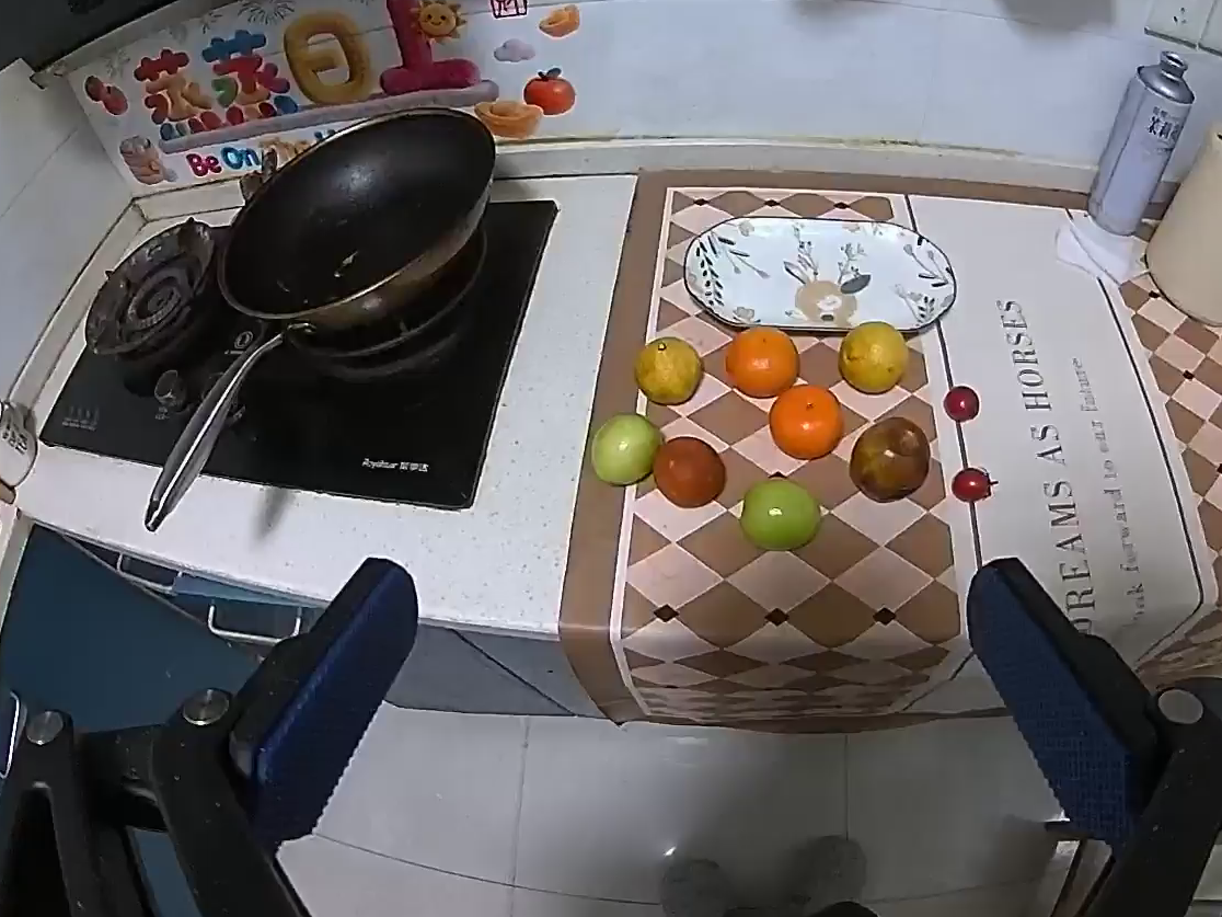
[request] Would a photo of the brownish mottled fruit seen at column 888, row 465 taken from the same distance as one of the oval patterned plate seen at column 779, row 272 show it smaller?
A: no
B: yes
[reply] B
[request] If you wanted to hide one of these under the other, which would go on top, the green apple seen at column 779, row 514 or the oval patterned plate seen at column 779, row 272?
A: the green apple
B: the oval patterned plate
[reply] B
